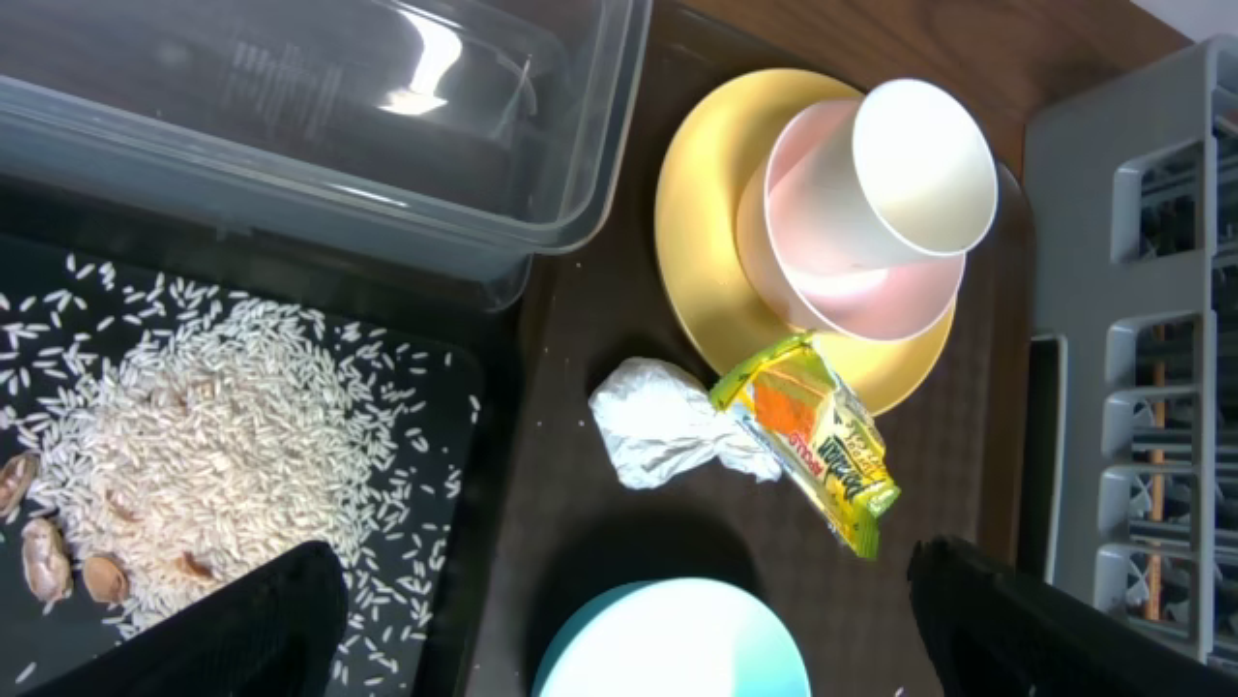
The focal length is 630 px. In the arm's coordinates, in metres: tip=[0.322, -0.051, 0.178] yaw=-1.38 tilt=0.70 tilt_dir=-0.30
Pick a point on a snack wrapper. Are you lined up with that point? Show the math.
Snack wrapper: at (784, 393)
Spot straight below the gripper: (459, 489)
Error right in the picture ~ 0.131 m
Error up in the picture ~ 0.042 m
Picture right, in the arm's axes = (cos(yaw), sin(yaw)) = (cos(-1.38), sin(-1.38)) = (0.190, -0.982)
Picture up, in the arm's axes = (-sin(yaw), cos(yaw)) = (0.982, 0.190)
Move = error right * picture right + error up * picture up = 0.131 * (0.190, -0.982) + 0.042 * (0.982, 0.190) = (0.066, -0.121) m
Target = tip + move = (0.322, -0.051) + (0.066, -0.121) = (0.388, -0.172) m
Distance to move = sqrt(0.066**2 + (-0.121)**2) = 0.138 m
Lined up (within 0.02 m)? 0.138 >= 0.02, so no
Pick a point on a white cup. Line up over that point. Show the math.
White cup: at (883, 204)
Spot straight below the gripper: (459, 489)
Error right in the picture ~ 0.157 m
Error up in the picture ~ 0.119 m
Picture right, in the arm's axes = (cos(yaw), sin(yaw)) = (cos(-1.38), sin(-1.38)) = (0.190, -0.982)
Picture up, in the arm's axes = (-sin(yaw), cos(yaw)) = (0.982, 0.190)
Move = error right * picture right + error up * picture up = 0.157 * (0.190, -0.982) + 0.119 * (0.982, 0.190) = (0.147, -0.132) m
Target = tip + move = (0.322, -0.051) + (0.147, -0.132) = (0.469, -0.183) m
Distance to move = sqrt(0.147**2 + (-0.132)**2) = 0.198 m
Lined up to begin with (within 0.02 m)? 0.198 >= 0.02, so no
